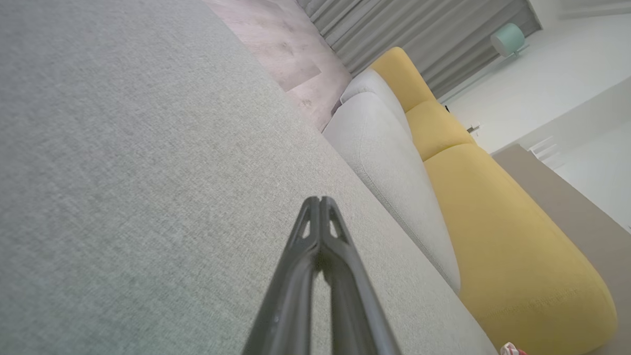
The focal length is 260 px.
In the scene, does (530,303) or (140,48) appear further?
(530,303)

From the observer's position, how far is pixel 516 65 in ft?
8.464

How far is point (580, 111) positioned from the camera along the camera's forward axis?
5.009 ft

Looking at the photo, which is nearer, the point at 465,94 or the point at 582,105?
the point at 582,105

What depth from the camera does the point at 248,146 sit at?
0.224 m

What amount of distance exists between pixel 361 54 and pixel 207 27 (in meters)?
3.462

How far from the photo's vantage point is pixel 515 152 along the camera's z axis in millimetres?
1634

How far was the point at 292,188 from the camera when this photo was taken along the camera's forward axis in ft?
0.787

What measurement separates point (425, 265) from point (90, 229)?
458 mm

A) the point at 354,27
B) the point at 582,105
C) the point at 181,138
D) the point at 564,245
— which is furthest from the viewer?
the point at 354,27

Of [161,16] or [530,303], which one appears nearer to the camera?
[161,16]

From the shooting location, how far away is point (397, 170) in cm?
74.6

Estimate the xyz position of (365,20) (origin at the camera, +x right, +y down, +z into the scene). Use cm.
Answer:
(61.5, -194.6, 319.5)

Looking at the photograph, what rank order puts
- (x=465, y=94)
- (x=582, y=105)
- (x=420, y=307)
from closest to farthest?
(x=420, y=307) < (x=582, y=105) < (x=465, y=94)

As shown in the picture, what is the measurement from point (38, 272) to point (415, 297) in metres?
0.341

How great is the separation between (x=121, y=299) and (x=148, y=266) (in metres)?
0.017

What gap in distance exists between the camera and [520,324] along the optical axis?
0.674 metres

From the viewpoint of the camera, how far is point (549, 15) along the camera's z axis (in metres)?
2.754

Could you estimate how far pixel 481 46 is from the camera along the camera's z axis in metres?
3.072

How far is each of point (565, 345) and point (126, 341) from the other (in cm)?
105.5

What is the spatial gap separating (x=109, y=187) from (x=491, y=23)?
4.001 meters

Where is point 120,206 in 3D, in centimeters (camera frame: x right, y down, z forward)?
(-9.8, 1.4, 12.6)

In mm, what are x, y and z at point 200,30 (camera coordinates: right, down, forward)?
(-128, -164, 287)
